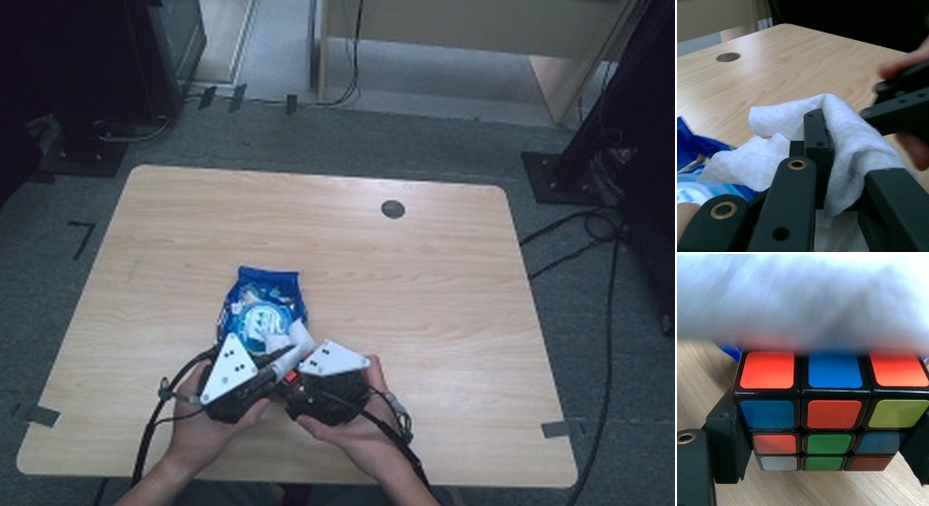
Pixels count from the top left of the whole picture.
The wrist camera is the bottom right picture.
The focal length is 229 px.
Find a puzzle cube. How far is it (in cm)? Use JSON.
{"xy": [834, 411], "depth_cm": 7.0}
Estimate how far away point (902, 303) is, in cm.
8.0
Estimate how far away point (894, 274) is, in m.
0.08
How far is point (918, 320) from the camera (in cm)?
8.2
